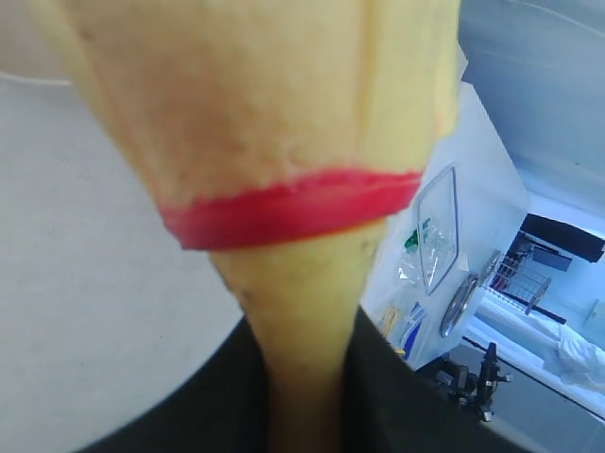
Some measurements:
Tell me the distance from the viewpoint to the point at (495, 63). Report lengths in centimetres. 97.0 centimetres
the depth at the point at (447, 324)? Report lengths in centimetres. 164.0 centimetres
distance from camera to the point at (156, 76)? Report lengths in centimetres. 7.4 centimetres
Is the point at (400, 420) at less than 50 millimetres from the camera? no
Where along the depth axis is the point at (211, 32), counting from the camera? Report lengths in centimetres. 6.8 centimetres
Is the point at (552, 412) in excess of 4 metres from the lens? no
